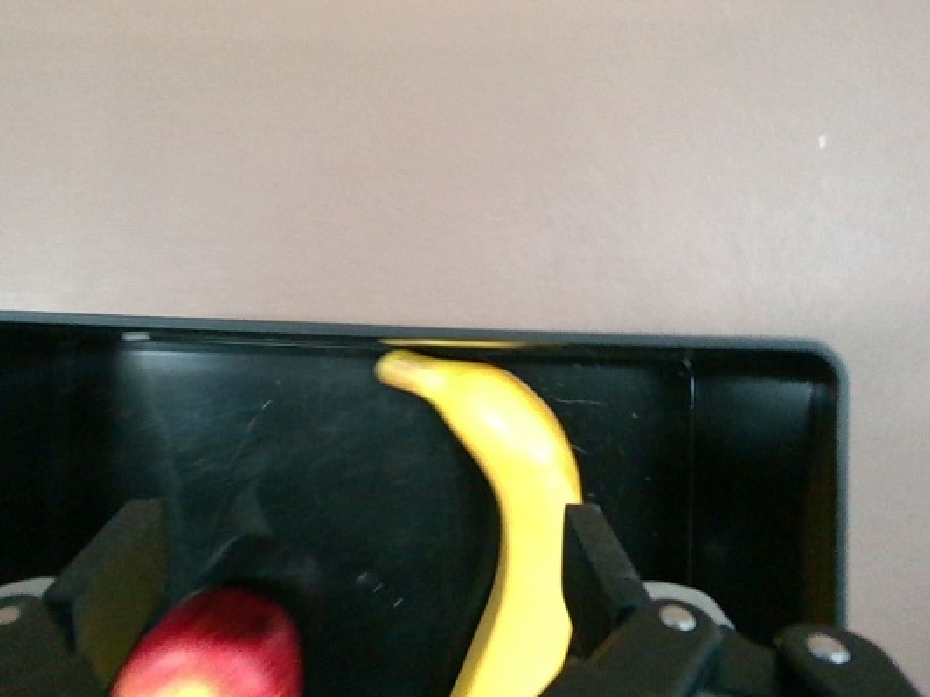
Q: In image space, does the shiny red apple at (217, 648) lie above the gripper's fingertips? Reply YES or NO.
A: NO.
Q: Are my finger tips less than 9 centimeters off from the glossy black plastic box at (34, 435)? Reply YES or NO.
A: NO
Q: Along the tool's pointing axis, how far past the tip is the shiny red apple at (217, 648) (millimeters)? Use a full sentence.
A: Looking down the gripper's axis, the fingertips are behind the shiny red apple at (217, 648) by 84 millimeters.
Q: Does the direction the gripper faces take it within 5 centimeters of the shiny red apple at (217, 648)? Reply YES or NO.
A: NO
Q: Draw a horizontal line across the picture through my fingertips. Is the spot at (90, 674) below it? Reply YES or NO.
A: YES.
